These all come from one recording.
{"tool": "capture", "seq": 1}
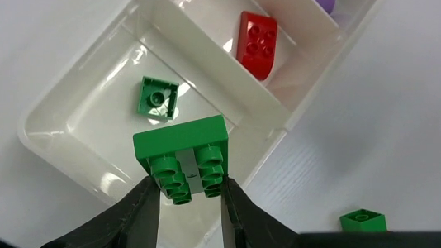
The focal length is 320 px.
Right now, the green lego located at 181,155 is four centimetres from the gripper tips.
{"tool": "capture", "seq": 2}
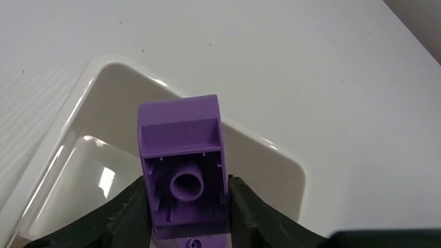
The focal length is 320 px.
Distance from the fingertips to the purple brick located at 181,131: four centimetres.
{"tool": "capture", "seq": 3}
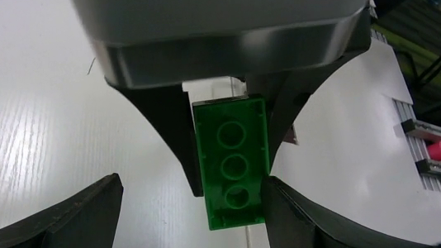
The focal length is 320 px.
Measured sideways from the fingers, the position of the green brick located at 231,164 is two centimetres to the right.
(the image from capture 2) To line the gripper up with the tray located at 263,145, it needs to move four centimetres to the right.
